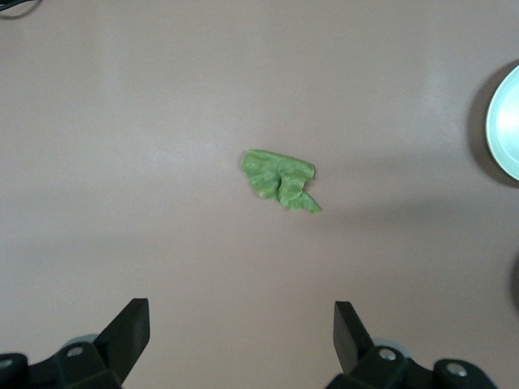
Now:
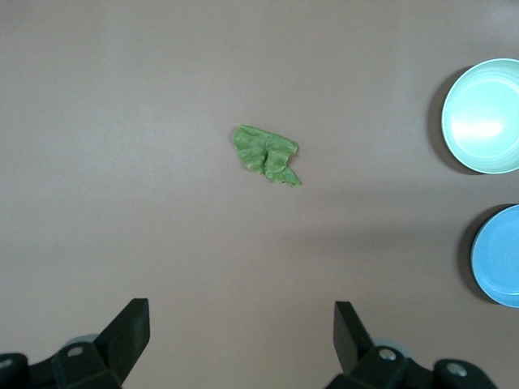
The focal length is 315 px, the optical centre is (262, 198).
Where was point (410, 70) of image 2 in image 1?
[445, 70]
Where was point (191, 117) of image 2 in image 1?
[195, 143]
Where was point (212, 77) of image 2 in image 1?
[215, 97]
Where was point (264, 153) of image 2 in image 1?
[277, 179]
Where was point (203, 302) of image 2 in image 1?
[220, 339]
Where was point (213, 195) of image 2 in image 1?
[224, 226]
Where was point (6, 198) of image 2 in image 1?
[15, 238]
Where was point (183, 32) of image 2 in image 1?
[180, 49]
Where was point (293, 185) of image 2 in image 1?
[311, 212]
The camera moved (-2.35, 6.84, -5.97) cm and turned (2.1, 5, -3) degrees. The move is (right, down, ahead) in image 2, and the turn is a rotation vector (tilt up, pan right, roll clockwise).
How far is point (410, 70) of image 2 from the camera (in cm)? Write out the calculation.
Match in image 1: (445, 70)
Lens distortion: small
Without the rotation = (445, 70) rotated by (-2.1, -5, 3) degrees = (414, 97)
Shift in y = 97 - 70 = 27 px
Pixels from centre = 97 - 198 = -101 px
Depth = (focal length * move down - pixels from centre * move ahead) / shift = (315 * 6.84 - (-101) * (-5.97)) / 27 = (2154.6 - 602.97) / 27 = 1551.63 / 27 = 57.5 cm
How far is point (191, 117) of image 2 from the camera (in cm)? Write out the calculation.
Match in image 1: (195, 143)
Lens distortion: small
Without the rotation = (195, 143) rotated by (-2.1, -5, 3) degrees = (169, 150)
Shift in y = 150 - 117 = 33 px
Pixels from centre = 150 - 198 = -48 px
Depth = (focal length * move down - pixels from centre * move ahead) / shift = (315 * 6.84 - (-48) * (-5.97)) / 33 = (2154.6 - 286.56) / 33 = 1868.04 / 33 = 56.6 cm
